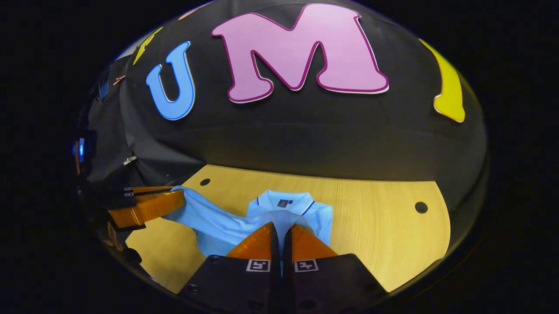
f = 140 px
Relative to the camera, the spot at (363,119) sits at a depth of 254 mm.
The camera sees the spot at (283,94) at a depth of 268 mm.
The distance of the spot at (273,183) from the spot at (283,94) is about 336 mm.
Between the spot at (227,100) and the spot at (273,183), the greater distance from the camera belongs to the spot at (273,183).
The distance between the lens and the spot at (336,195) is 381 mm.
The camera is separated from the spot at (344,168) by 390 mm.
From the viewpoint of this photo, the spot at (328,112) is 271 mm away.
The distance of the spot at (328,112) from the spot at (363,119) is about 82 mm.
